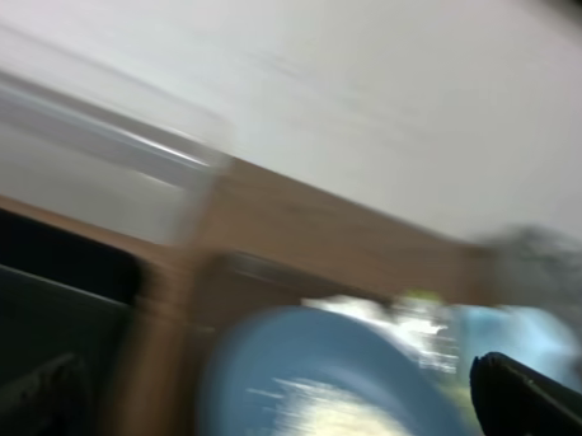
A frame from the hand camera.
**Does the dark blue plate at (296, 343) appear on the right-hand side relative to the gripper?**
yes

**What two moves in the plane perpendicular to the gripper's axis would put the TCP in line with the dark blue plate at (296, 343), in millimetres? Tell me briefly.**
Move 14 millimetres to the right and 150 millimetres down.

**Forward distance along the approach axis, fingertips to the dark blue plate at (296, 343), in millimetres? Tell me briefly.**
Looks like 181 millimetres.

